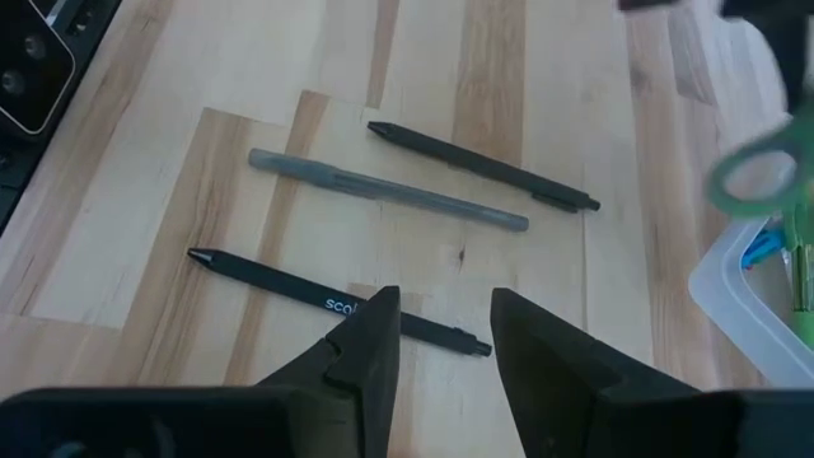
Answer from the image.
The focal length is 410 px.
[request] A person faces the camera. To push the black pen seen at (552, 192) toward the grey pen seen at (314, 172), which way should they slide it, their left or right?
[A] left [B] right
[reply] B
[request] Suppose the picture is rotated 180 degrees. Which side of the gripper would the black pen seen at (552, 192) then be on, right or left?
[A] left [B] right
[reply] A
